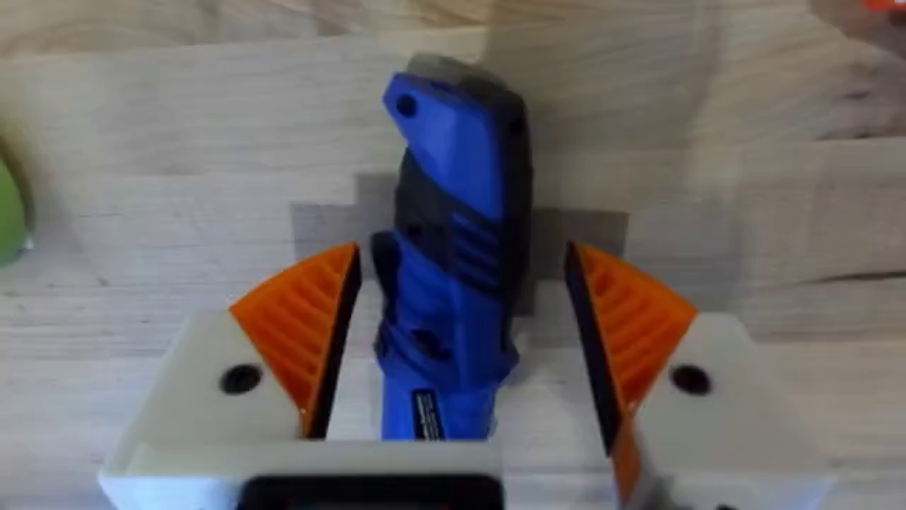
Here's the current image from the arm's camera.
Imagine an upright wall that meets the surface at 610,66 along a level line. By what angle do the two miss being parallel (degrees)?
around 90 deg

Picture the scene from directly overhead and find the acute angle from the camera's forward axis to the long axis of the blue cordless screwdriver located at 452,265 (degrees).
around 4 deg

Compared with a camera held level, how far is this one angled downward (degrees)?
around 60 deg

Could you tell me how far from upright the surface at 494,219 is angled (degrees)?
around 72 deg

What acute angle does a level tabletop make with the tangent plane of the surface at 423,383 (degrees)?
around 9 deg

